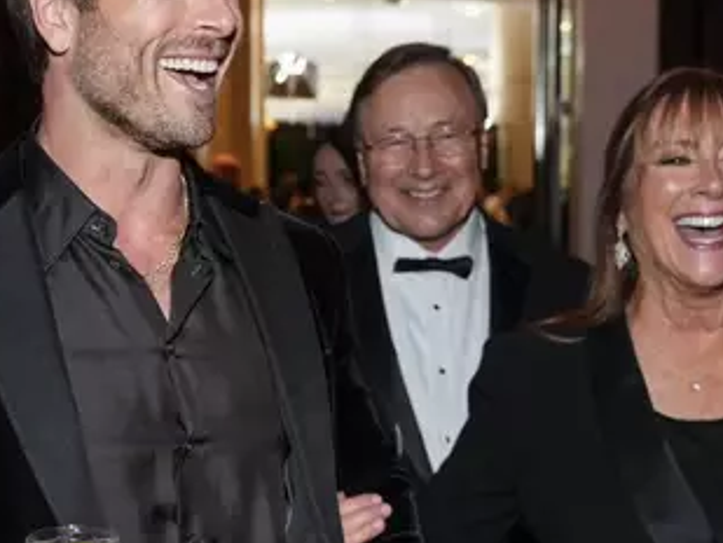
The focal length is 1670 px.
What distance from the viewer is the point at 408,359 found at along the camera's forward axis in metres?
3.62

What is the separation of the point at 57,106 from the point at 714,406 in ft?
3.91

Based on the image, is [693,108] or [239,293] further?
[693,108]

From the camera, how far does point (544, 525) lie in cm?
257

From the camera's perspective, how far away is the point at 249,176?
1073cm

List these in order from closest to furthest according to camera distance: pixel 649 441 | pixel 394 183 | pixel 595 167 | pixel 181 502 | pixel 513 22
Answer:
1. pixel 181 502
2. pixel 649 441
3. pixel 394 183
4. pixel 595 167
5. pixel 513 22

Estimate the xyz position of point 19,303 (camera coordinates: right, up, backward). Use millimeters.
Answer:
(-369, -34, -1788)

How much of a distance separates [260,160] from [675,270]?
27.6 ft

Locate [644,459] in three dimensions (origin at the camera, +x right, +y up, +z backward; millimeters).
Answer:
(420, -280, -2505)

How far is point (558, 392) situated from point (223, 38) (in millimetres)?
995

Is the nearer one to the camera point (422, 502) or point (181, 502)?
point (181, 502)

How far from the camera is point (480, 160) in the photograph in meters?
3.72

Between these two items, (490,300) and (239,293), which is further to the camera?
(490,300)

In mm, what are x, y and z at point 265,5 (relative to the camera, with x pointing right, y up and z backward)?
(-667, 1844, -11588)

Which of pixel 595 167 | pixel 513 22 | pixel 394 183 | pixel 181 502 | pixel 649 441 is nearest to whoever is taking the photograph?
pixel 181 502

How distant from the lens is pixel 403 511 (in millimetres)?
2067

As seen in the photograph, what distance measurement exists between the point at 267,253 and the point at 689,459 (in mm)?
862

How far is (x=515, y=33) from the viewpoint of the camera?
380 inches

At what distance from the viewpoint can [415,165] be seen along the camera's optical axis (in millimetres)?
3600

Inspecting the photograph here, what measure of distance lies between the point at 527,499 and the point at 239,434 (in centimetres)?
86

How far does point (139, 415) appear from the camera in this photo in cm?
181

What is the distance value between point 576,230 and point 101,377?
16.9 feet

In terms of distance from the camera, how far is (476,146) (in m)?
3.66
